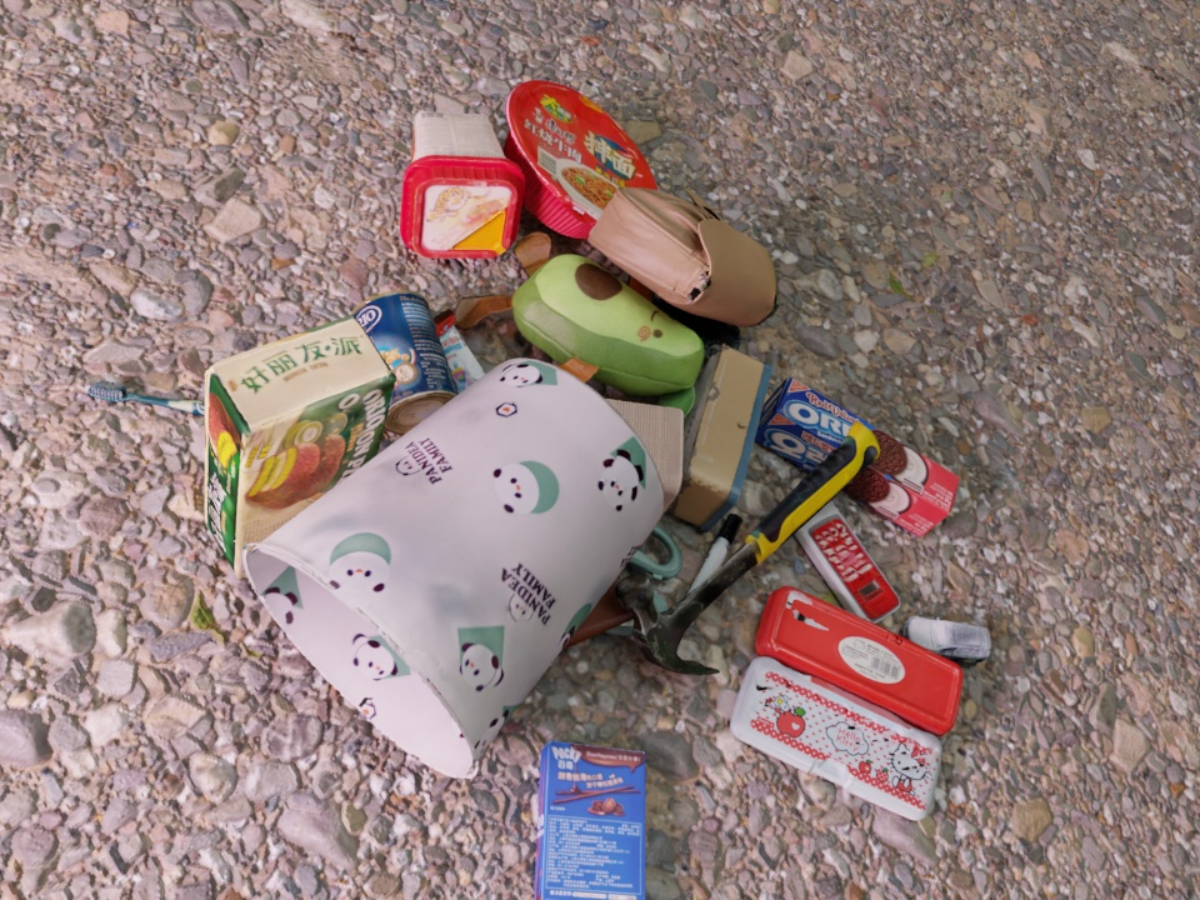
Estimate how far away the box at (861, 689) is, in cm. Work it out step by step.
Edges: (744, 670), (939, 758)
True span ≈ 19.5 cm
Span in the image = √((939 − 744)² + (758 − 670)²) = 214 px
Focal length ≈ 1150 px
Distance = focal length × true span ÷ span in the image = 1150 × 19.5 ÷ 214 = 104.8 cm
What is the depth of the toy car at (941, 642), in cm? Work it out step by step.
Edges: (902, 630), (991, 650)
True span ≈ 8.8 cm
Span in the image = √((991 − 902)² + (650 − 630)²) = 91 px
Distance = focal length × true span ÷ span in the image = 1150 × 8.8 ÷ 91 = 111.2 cm
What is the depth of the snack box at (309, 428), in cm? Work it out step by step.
Edges: (240, 352), (238, 567)
True span ≈ 16.2 cm
Span in the image = √((240 − 238)² + (567 − 352)²) = 215 px
Distance = focal length × true span ÷ span in the image = 1150 × 16.2 ÷ 215 = 86.7 cm
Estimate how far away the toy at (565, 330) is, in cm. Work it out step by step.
Edges: (458, 304), (690, 400)
True span ≈ 24.4 cm
Span in the image = √((690 − 458)² + (400 − 304)²) = 251 px
Distance = focal length × true span ÷ span in the image = 1150 × 24.4 ÷ 251 = 111.8 cm
